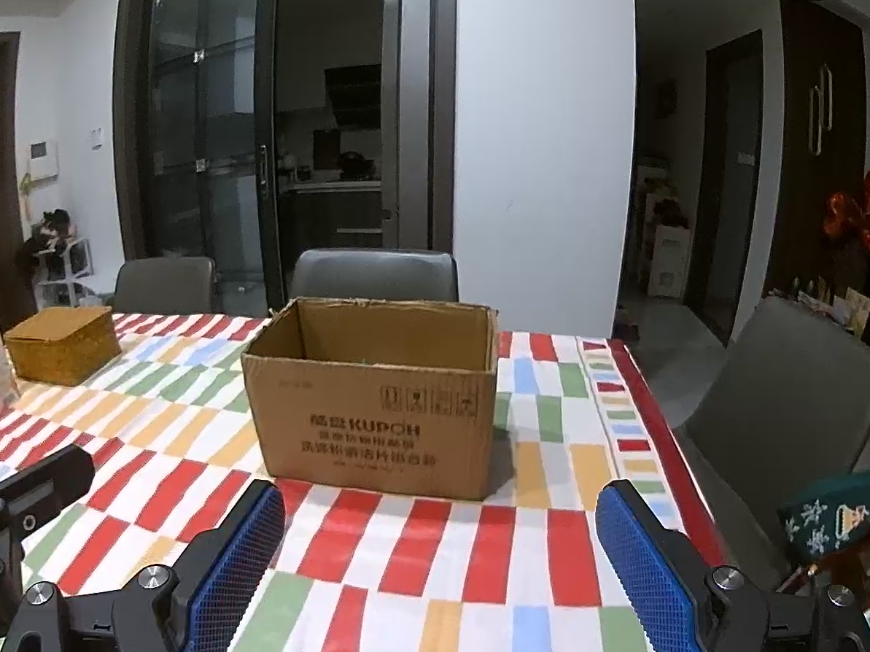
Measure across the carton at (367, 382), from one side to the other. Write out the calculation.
Actual size: about 20.7 cm
Edges: (360, 487), (374, 301)
Size in pixels = sqrt((374 - 360)^2 + (487 - 301)^2) = 187 px
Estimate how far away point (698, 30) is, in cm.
237.5
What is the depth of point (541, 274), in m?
1.543
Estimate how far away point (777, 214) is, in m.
1.880
